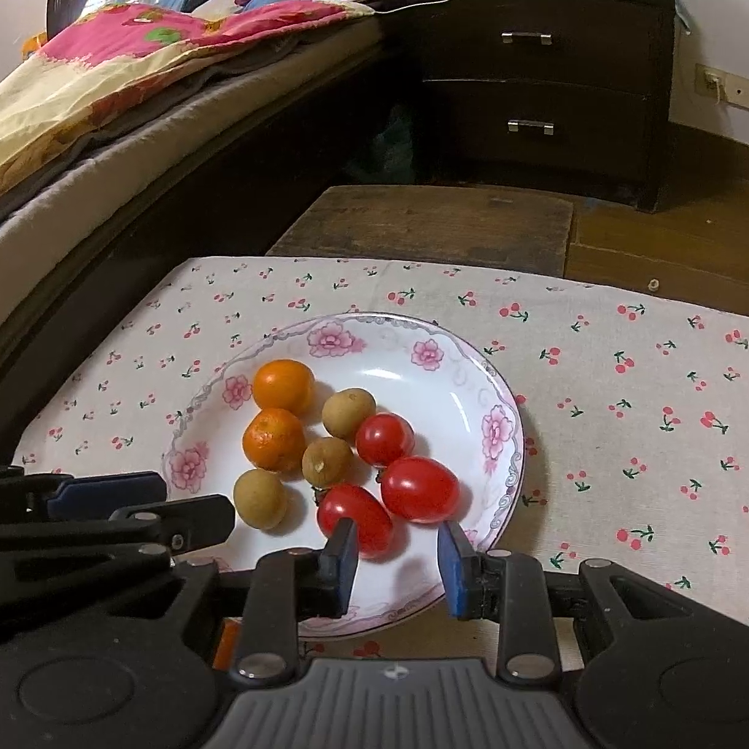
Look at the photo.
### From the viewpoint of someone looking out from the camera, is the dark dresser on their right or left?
right

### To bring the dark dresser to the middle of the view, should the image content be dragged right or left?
left

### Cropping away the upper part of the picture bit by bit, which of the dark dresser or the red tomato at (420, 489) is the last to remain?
the red tomato

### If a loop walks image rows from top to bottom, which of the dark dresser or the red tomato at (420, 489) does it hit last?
the red tomato

